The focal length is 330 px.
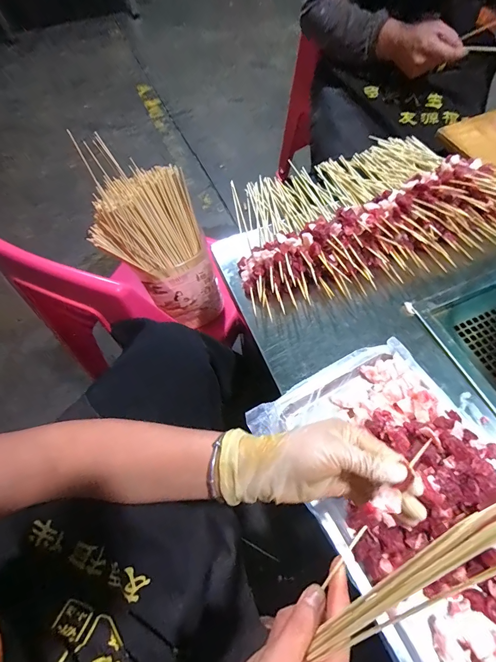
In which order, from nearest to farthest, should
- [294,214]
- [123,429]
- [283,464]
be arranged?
[283,464] → [123,429] → [294,214]

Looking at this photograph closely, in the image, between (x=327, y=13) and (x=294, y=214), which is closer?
(x=294, y=214)

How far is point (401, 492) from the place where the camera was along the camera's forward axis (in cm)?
26.0

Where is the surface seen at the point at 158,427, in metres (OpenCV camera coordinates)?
(-0.086, 0.093, 0.322)

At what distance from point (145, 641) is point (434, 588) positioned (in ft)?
1.021

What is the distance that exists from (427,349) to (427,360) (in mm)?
17

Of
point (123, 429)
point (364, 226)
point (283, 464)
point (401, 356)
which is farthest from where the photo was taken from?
point (364, 226)

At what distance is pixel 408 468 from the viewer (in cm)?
26.5

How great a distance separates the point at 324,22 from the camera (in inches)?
30.53

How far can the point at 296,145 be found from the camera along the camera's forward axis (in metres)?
1.296

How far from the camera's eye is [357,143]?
0.832 metres

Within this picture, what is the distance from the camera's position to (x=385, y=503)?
0.853ft

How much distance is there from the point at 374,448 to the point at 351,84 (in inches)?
33.51

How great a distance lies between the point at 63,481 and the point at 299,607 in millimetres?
213

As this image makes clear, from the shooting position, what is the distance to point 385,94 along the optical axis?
756 millimetres

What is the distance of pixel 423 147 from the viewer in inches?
25.33

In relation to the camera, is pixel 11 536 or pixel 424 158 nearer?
pixel 11 536

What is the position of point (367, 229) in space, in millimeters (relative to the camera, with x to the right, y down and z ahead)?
(173, -147, 483)

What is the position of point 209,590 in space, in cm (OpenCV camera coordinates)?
(-4.8, 32.0, 41.3)

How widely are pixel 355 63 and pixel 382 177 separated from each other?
37.4 cm

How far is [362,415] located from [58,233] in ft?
4.500

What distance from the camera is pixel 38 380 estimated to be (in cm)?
111.1

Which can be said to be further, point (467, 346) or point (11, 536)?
point (467, 346)
